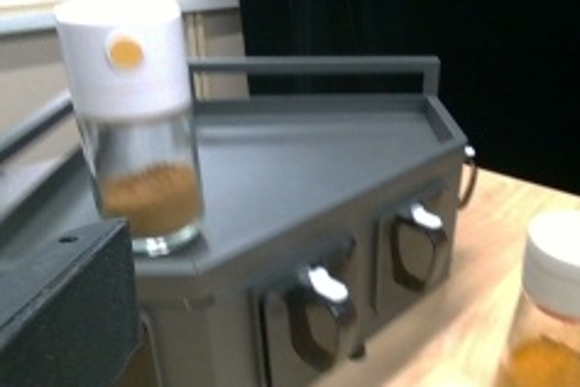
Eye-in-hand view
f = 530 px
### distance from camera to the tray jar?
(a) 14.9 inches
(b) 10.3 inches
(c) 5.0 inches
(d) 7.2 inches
(b) 10.3 inches

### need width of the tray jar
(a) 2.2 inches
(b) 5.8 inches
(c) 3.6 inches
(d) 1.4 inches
(a) 2.2 inches

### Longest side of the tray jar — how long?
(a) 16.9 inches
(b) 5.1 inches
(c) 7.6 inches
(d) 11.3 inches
(b) 5.1 inches

